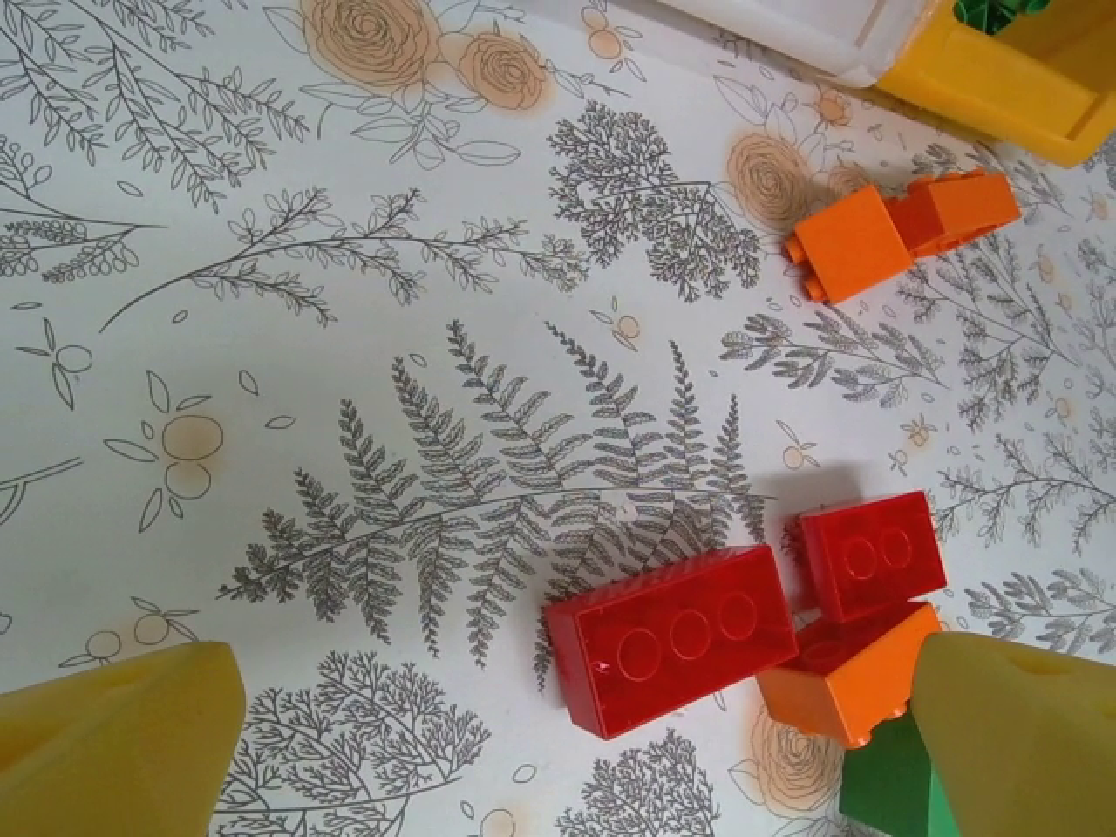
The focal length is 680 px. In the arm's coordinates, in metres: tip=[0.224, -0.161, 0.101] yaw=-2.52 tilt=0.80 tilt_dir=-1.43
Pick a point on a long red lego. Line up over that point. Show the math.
Long red lego: at (649, 644)
Spot straight below the gripper: (425, 632)
Gap right in the picture ≈ 0.052 m
Gap up in the picture ≈ -0.004 m
Picture right, in the arm's axes = (cos(yaw), sin(yaw)) = (cos(-2.52), sin(-2.52)) = (-0.813, -0.582)
Picture up, in the arm's axes = (-sin(yaw), cos(yaw)) = (0.582, -0.813)
Move = gap right × picture right + gap up × picture up = 0.052 × (-0.813, -0.582) + (-0.004) × (0.582, -0.813) = (-0.045, -0.027) m
Target = tip + move = (0.224, -0.161) + (-0.045, -0.027) = (0.179, -0.188) m
Distance to move = √((-0.045)² + (-0.027)²) = 0.052 m
Lined up already (within 0.02 m)? 0.052 ≥ 0.02, so no
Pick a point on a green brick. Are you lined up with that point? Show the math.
Green brick: at (893, 794)
Spot straight below the gripper: (425, 632)
Gap right in the picture ≈ 0.135 m
Gap up in the picture ≈ -0.050 m
Picture right, in the arm's axes = (cos(yaw), sin(yaw)) = (cos(-2.52), sin(-2.52)) = (-0.813, -0.582)
Picture up, in the arm's axes = (-sin(yaw), cos(yaw)) = (0.582, -0.813)
Move = gap right × picture right + gap up × picture up = 0.135 × (-0.813, -0.582) + (-0.050) × (0.582, -0.813) = (-0.139, -0.038) m
Target = tip + move = (0.224, -0.161) + (-0.139, -0.038) = (0.085, -0.199) m
Distance to move = √((-0.139)² + (-0.038)²) = 0.144 m
Lined up (within 0.02 m)? 0.144 ≥ 0.02, so no
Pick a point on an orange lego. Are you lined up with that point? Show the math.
Orange lego: at (951, 210)
Spot straight below the gripper: (425, 632)
Gap right in the picture ≈ 0.176 m
Gap up in the picture ≈ 0.139 m
Picture right, in the arm's axes = (cos(yaw), sin(yaw)) = (cos(-2.52), sin(-2.52)) = (-0.813, -0.582)
Picture up, in the arm's axes = (-sin(yaw), cos(yaw)) = (0.582, -0.813)
Move = gap right × picture right + gap up × picture up = 0.176 × (-0.813, -0.582) + 0.139 × (0.582, -0.813) = (-0.062, -0.215) m
Target = tip + move = (0.224, -0.161) + (-0.062, -0.215) = (0.162, -0.376) m
Distance to move = √((-0.062)² + (-0.215)²) = 0.224 m
Lined up (within 0.02 m)? 0.224 ≥ 0.02, so no
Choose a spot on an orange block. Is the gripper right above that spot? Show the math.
Orange block: at (850, 675)
Spot straight below the gripper: (425, 632)
Gap right in the picture ≈ 0.110 m
Gap up in the picture ≈ -0.015 m
Picture right, in the arm's axes = (cos(yaw), sin(yaw)) = (cos(-2.52), sin(-2.52)) = (-0.813, -0.582)
Picture up, in the arm's axes = (-sin(yaw), cos(yaw)) = (0.582, -0.813)
Move = gap right × picture right + gap up × picture up = 0.110 × (-0.813, -0.582) + (-0.015) × (0.582, -0.813) = (-0.098, -0.052) m
Target = tip + move = (0.224, -0.161) + (-0.098, -0.052) = (0.126, -0.213) m
Distance to move = √((-0.098)² + (-0.052)²) = 0.111 m
Lined up (within 0.02 m)? 0.111 ≥ 0.02, so no
